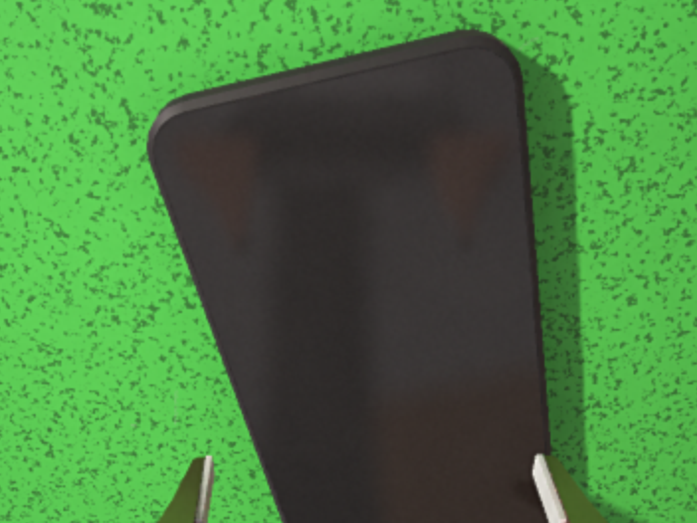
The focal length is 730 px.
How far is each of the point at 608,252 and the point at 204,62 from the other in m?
0.100

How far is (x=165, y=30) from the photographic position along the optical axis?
14.3 centimetres

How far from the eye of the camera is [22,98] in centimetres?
14.8

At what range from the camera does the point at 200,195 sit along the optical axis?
0.152m

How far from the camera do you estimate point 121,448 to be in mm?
199

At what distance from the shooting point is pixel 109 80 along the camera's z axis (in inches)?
5.79

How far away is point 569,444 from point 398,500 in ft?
0.160

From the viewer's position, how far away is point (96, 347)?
181 millimetres

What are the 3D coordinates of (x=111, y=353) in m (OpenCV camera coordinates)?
(-0.060, 0.023, 0.182)

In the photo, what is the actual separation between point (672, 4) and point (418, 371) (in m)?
0.093

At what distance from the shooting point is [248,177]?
150mm

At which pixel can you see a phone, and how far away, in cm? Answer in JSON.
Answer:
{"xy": [375, 300], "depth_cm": 16.7}

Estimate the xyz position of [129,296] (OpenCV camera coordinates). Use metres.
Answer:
(-0.053, 0.008, 0.174)

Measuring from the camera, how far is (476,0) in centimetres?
14.3

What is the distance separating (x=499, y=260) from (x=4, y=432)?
0.458 ft
